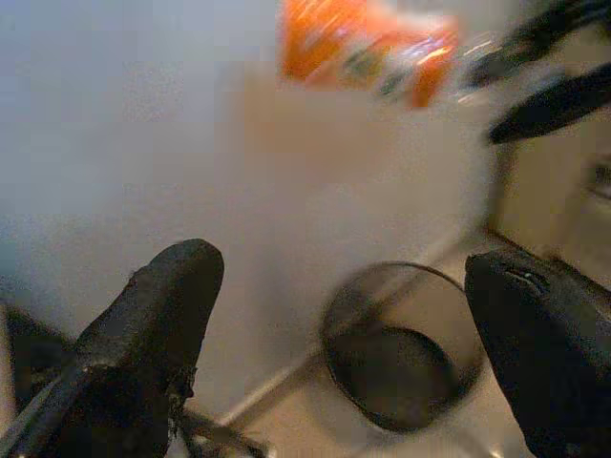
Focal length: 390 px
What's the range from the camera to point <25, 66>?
Around 0.250 m.

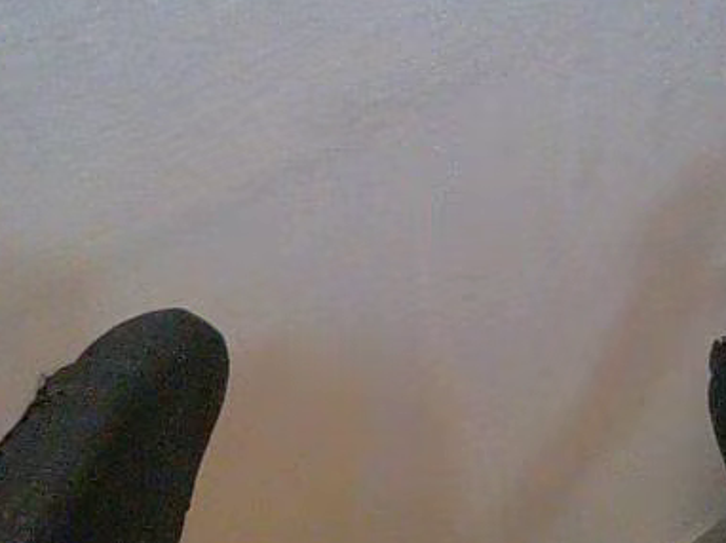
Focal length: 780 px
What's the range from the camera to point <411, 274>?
Around 0.310 m.

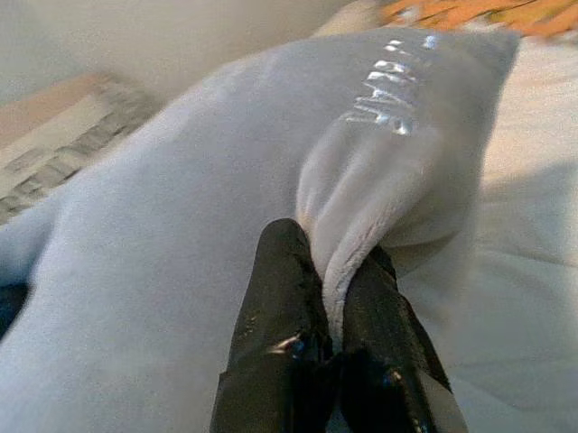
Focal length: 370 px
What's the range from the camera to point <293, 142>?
Around 0.128 m.

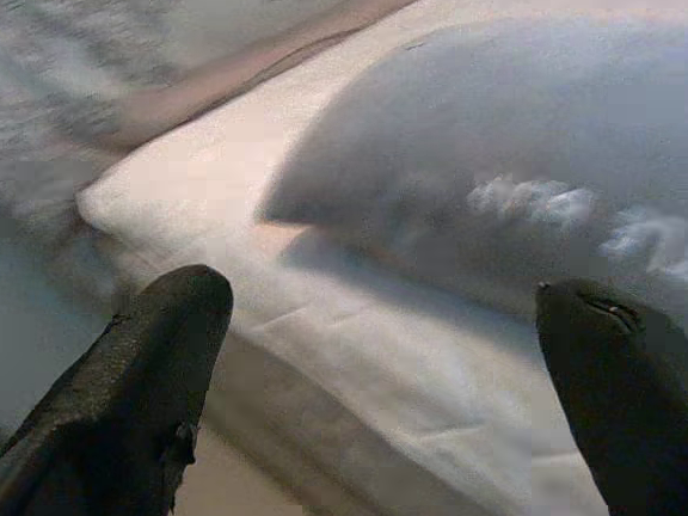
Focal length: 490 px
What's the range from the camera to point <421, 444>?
Around 0.395 m.

